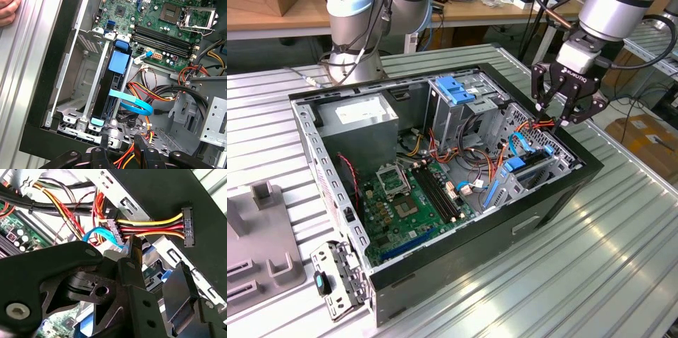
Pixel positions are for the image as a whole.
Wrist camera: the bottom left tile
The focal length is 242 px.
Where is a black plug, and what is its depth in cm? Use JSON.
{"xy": [188, 226], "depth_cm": 14.0}
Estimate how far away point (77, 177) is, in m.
0.30
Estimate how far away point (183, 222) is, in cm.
14.0
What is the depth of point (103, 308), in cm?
12.1
